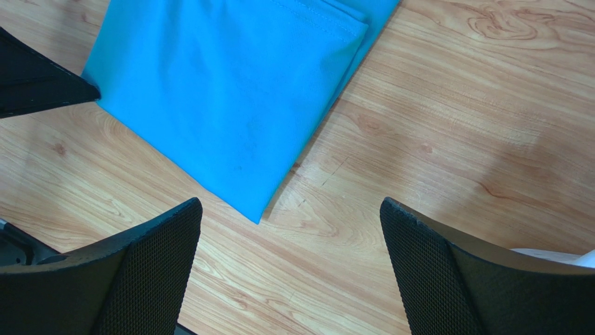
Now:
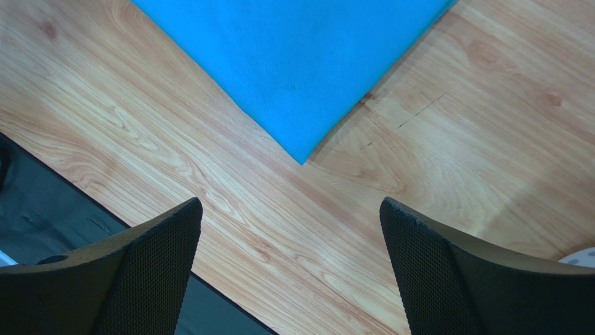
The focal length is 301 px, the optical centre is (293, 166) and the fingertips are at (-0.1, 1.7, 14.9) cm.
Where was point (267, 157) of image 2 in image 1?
[230, 222]
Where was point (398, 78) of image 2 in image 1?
[314, 149]
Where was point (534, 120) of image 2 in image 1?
[417, 165]
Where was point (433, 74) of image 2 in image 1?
[338, 142]
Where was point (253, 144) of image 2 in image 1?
[218, 214]
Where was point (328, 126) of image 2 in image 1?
[271, 191]
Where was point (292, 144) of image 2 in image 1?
[246, 209]
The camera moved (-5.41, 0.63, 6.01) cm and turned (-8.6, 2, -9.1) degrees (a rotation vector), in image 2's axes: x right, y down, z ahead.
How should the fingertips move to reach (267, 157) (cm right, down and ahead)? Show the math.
Same point in image 1: (230, 222)
Lens distortion: small
Corrected for the turn = (230, 222) rotated by (8.6, -2, 9.1) degrees = (215, 165)
Shift in x = 215 - 267 = -52 px
Pixels from centre = 215 - 293 = -78 px
Depth = (focal length * move right - pixels from centre * move ahead) / shift = (301 * (-5.41) - (-78) * 6.01) / (-52) = (-1628.41 - (-468.78)) / (-52) = -1159.63 / (-52) = 22.3 cm
Right of the camera = (x - centre x) * depth / focal length = (267 - 293) * 22.3 / 301 = -1.9 cm
Down from the camera = (y - centre y) * depth / focal length = (157 - 166) * 22.3 / 301 = -0.7 cm
Offset = (right, down, depth) - fingertips = (-1.9, -0.7, 22.3) - (-0.1, 1.7, 14.9) = (-1.8, -2.4, 7.4) cm
Between the fingers? no
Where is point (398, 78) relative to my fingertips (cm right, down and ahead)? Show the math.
Same point in image 1: (314, 149)
Lens distortion: small
Corrected for the turn = (314, 149) rotated by (8.6, -2, 9.1) degrees = (310, 106)
Shift in x = 310 - 398 = -88 px
Pixels from centre = 310 - 293 = 17 px
Depth = (focal length * move right - pixels from centre * move ahead) / shift = (301 * (-5.41) - 17 * 6.01) / (-88) = (-1628.41 - 102.17) / (-88) = -1730.58 / (-88) = 19.7 cm
Right of the camera = (x - centre x) * depth / focal length = (398 - 293) * 19.7 / 301 = 6.9 cm
Down from the camera = (y - centre y) * depth / focal length = (78 - 166) * 19.7 / 301 = -5.8 cm
Offset = (right, down, depth) - fingertips = (6.9, -5.8, 19.7) - (-0.1, 1.7, 14.9) = (7.0, -7.5, 4.8) cm
Between the fingers? no
